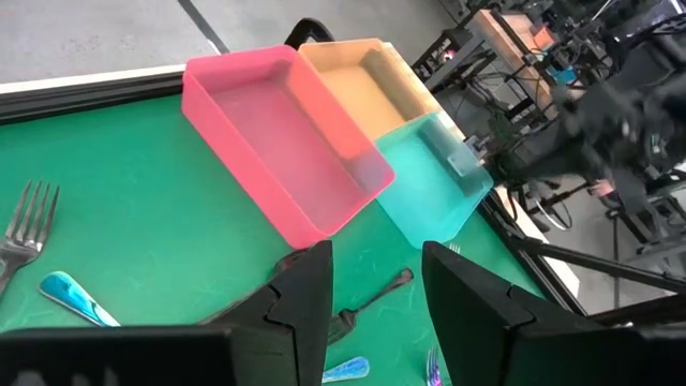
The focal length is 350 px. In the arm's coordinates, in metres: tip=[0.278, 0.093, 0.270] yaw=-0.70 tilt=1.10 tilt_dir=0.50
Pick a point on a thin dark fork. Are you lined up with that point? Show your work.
Thin dark fork: pixel (23, 245)
Spot straight below the gripper: (173, 377)
Gap right in the picture ≈ -0.138 m
Gap up in the picture ≈ 0.082 m
Picture right, in the arm's axes = (cos(yaw), sin(yaw)) = (cos(-0.70), sin(-0.70)) = (0.765, -0.644)
Picture up, in the arm's axes = (-sin(yaw), cos(yaw)) = (0.644, 0.765)
Move = gap right × picture right + gap up × picture up = -0.138 × (0.765, -0.644) + 0.082 × (0.644, 0.765) = (-0.053, 0.152) m
Target = tip + move = (0.278, 0.093) + (-0.053, 0.152) = (0.225, 0.245) m
Length of the move = √((-0.053)² + 0.152²) = 0.161 m
Lined up (within 0.02 m)? 0.161 ≥ 0.02, so no
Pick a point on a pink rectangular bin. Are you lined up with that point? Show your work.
Pink rectangular bin: pixel (308, 166)
Spot straight below the gripper: (173, 377)
Gap right in the picture ≈ 0.106 m
Gap up in the picture ≈ 0.284 m
Picture right, in the arm's axes = (cos(yaw), sin(yaw)) = (cos(-0.70), sin(-0.70)) = (0.765, -0.644)
Picture up, in the arm's axes = (-sin(yaw), cos(yaw)) = (0.644, 0.765)
Move = gap right × picture right + gap up × picture up = 0.106 × (0.765, -0.644) + 0.284 × (0.644, 0.765) = (0.264, 0.149) m
Target = tip + move = (0.278, 0.093) + (0.264, 0.149) = (0.542, 0.242) m
Length of the move = √(0.264² + 0.149²) = 0.303 m
Lined up (within 0.02 m)? 0.303 ≥ 0.02, so no
